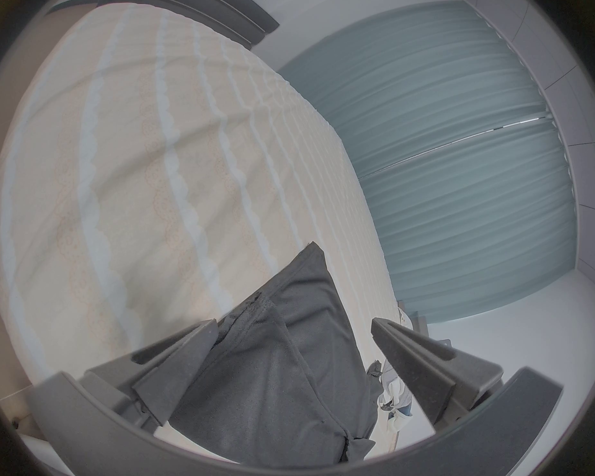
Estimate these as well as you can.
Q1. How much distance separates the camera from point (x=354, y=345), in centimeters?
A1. 31.6

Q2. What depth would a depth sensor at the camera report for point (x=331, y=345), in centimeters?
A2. 24.7

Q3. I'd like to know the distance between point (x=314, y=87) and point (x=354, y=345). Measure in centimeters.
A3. 212.4

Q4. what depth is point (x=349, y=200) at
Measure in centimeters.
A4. 66.9

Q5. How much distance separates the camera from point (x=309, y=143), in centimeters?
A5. 47.3

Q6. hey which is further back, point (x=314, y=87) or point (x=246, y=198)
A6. point (x=314, y=87)

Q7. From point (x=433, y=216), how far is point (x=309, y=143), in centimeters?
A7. 141.4

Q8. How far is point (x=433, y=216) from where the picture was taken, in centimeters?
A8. 125.4

